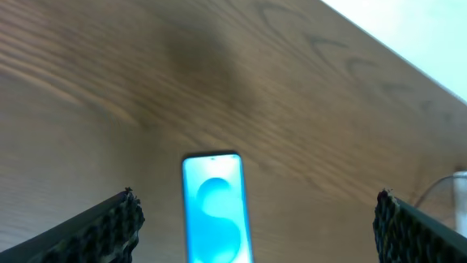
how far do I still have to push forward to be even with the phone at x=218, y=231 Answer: approximately 14.6 centimeters
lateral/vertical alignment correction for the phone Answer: 4.9 centimeters to the left, 18.4 centimeters down
